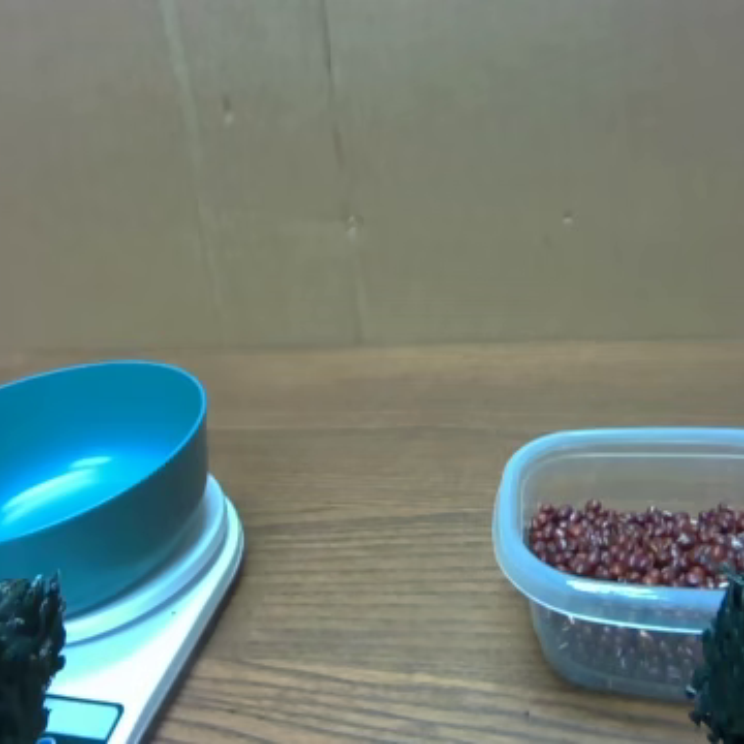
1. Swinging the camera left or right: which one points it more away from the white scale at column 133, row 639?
right
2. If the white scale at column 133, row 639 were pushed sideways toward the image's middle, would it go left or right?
right
